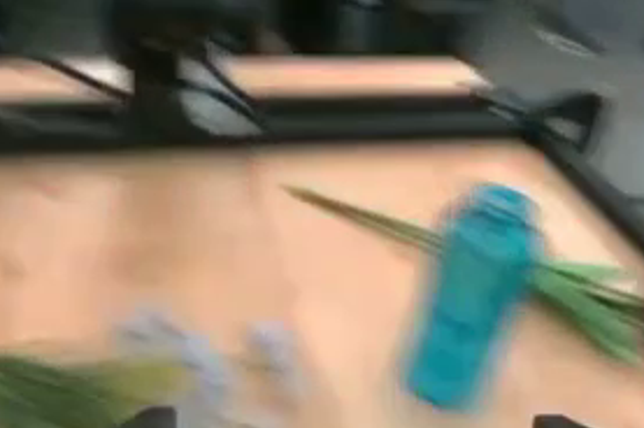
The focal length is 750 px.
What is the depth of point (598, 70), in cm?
321.6
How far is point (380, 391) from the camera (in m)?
0.461
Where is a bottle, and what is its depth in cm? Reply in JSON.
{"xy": [494, 247], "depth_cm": 39.1}
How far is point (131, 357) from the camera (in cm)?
45.8
